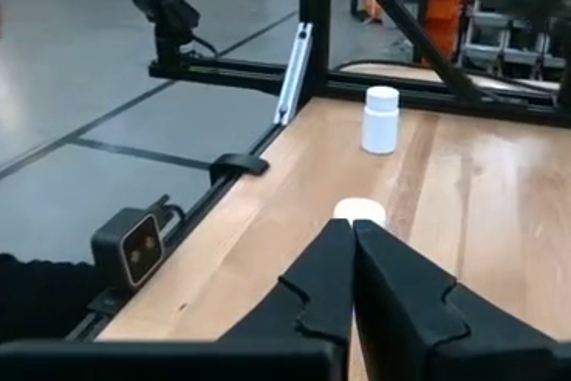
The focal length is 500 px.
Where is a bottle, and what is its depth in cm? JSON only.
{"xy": [381, 113], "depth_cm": 55.3}
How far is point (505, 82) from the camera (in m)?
0.768
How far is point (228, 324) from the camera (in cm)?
34.6
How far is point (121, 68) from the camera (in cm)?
333.4
